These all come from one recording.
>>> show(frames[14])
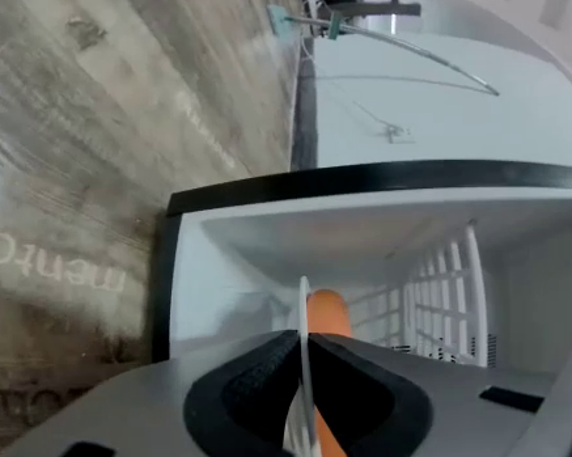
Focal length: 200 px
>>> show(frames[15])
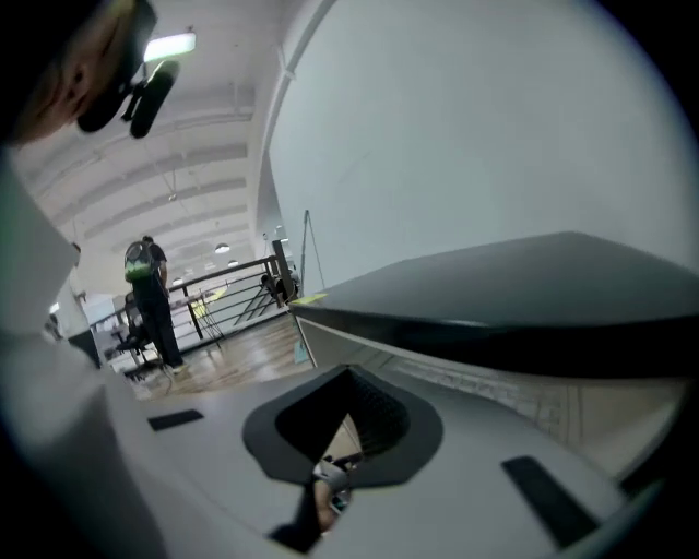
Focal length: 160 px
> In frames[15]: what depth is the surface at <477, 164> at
Close to 26.8 cm.
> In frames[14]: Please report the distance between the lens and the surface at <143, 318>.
Depth: 13.5 cm.
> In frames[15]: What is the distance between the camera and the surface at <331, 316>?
Close to 15.5 cm.
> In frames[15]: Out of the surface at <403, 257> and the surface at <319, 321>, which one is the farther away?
The surface at <403, 257>, it's more distant.
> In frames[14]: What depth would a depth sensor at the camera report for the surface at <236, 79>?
Maybe 30.0 cm.
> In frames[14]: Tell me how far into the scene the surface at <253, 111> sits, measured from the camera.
Looks like 36.7 cm.
